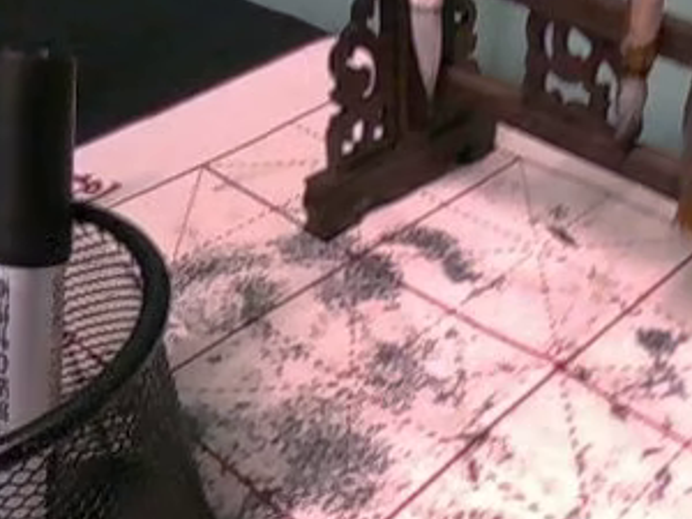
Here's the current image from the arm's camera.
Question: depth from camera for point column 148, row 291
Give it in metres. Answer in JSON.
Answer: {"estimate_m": 0.196}

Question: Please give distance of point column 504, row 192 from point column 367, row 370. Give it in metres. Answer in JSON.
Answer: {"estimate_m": 0.120}

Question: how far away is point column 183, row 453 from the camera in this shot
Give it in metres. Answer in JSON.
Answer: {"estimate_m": 0.225}

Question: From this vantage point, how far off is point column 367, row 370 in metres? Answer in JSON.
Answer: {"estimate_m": 0.310}

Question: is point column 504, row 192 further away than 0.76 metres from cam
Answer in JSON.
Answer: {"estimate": false}

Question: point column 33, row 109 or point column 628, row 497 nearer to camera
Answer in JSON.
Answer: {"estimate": "point column 33, row 109"}

